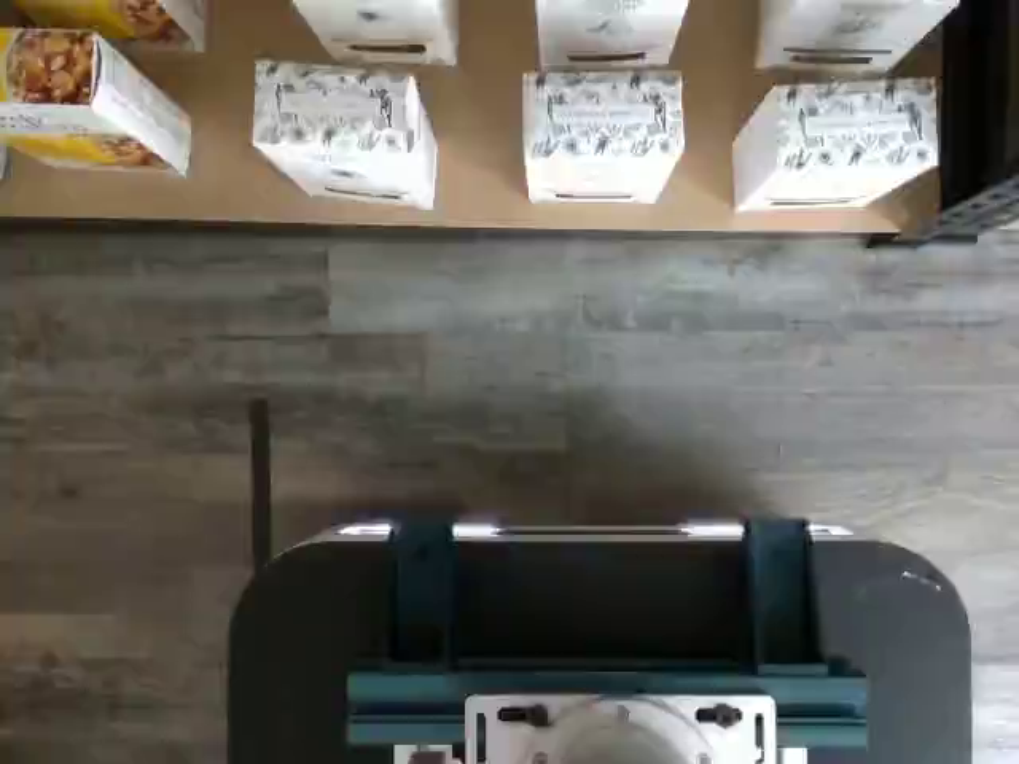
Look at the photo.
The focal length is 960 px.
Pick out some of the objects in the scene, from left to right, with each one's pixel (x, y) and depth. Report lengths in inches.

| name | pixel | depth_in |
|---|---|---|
| yellow cereal box | [69, 97] | 29.0 |
| white floral box | [343, 134] | 29.3 |
| white floral box | [602, 136] | 29.1 |
| white floral box | [823, 145] | 28.8 |

